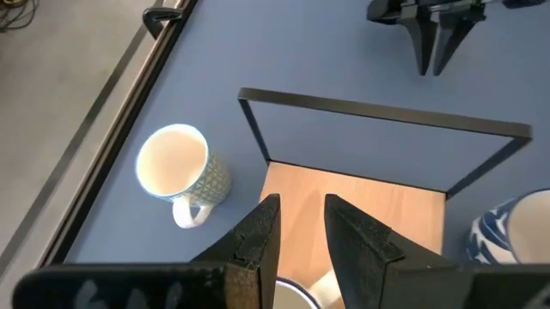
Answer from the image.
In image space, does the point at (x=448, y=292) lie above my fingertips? No
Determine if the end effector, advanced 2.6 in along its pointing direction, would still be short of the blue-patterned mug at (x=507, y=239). Yes
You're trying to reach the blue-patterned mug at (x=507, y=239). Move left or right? Right
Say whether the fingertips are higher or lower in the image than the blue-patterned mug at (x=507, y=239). Higher
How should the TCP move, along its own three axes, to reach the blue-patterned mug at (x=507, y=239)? Right by 6.8 in; down by 3.2 in; forward by 3.5 in
